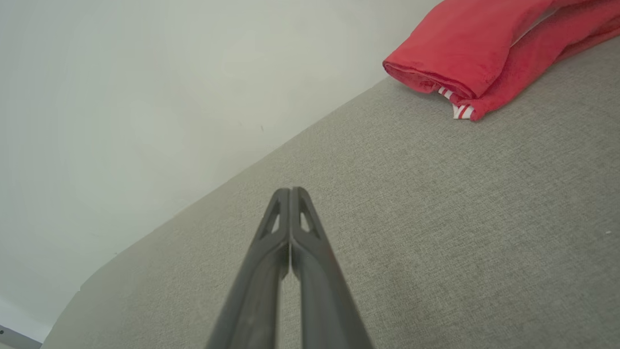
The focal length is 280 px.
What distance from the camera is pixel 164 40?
54.8cm

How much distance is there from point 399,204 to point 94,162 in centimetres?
72.8

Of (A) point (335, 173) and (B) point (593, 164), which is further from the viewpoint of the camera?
(A) point (335, 173)

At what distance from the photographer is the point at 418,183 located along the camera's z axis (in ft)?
0.778

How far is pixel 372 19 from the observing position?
0.560 m

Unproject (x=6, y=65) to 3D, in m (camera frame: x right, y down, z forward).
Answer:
(-0.626, -0.225, 0.539)

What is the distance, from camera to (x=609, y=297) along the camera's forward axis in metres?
0.127

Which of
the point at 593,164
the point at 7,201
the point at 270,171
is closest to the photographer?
the point at 593,164

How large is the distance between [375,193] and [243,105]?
1.475 ft

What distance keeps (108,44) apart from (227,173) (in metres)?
0.351

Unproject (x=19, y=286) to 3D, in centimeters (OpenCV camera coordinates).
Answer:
(-94.5, 36.0, 82.4)

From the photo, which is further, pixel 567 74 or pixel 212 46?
pixel 212 46

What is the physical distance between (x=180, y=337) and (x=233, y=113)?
473 mm

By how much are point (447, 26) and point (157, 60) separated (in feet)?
1.724

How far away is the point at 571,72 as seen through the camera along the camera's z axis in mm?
238

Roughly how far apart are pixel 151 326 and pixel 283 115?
47.0cm

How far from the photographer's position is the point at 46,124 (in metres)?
0.601

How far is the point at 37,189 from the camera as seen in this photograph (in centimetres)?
67.2

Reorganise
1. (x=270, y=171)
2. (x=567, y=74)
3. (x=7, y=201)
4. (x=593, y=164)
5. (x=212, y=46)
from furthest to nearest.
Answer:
(x=7, y=201)
(x=212, y=46)
(x=270, y=171)
(x=567, y=74)
(x=593, y=164)

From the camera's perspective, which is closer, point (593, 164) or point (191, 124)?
point (593, 164)

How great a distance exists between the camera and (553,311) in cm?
13.5

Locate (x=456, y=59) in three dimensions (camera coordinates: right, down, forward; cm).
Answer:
(13.3, -10.5, 26.7)

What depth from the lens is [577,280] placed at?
13.9 centimetres
